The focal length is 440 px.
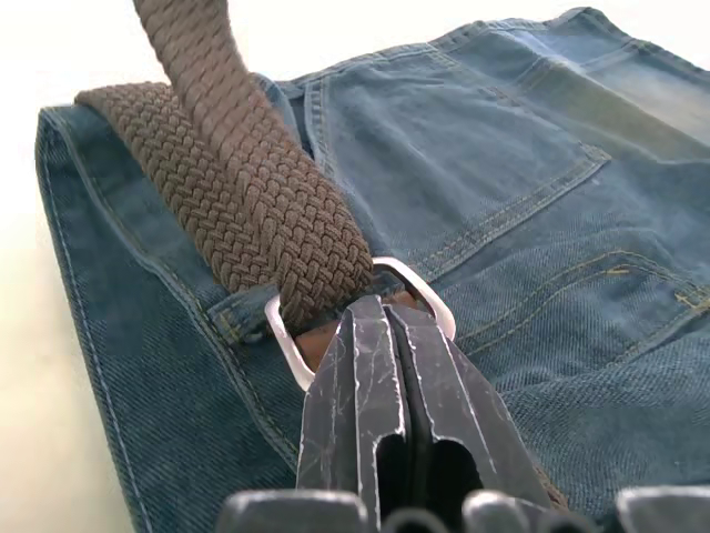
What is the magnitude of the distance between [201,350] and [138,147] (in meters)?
0.066

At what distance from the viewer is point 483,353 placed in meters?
0.146

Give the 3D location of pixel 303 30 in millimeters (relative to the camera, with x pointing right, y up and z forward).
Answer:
(-39, 173, 319)

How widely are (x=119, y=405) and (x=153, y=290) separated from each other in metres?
0.036

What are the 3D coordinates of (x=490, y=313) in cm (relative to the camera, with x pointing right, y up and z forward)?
(4.9, -1.8, 15.8)

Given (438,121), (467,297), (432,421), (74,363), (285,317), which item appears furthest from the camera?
(438,121)

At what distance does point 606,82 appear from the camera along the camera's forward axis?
1.053 ft

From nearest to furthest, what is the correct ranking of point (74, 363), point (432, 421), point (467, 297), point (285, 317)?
point (432, 421)
point (285, 317)
point (74, 363)
point (467, 297)

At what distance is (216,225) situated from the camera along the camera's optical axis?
12.9 cm

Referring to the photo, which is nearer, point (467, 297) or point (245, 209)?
point (245, 209)

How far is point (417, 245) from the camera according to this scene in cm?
18.0

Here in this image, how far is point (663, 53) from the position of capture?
0.385 meters

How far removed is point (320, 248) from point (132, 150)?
0.072 metres

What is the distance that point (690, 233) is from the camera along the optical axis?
0.205 meters

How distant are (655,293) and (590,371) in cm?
5.7

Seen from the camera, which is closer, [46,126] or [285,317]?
[285,317]

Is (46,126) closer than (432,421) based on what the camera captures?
No

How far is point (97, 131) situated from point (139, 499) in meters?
0.119

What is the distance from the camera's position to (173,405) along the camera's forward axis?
0.391 feet

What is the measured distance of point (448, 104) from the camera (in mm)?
261

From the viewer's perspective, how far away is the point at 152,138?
0.446 feet

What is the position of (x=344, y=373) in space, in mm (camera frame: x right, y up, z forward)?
(-2, -17, 68)

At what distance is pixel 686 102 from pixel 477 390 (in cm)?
36.6
